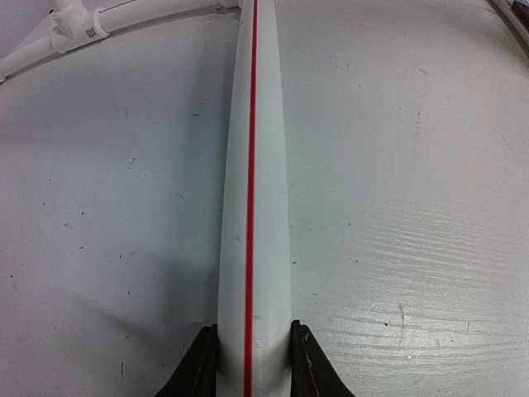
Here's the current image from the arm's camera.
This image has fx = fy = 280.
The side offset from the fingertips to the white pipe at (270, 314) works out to 0.4 centimetres right.
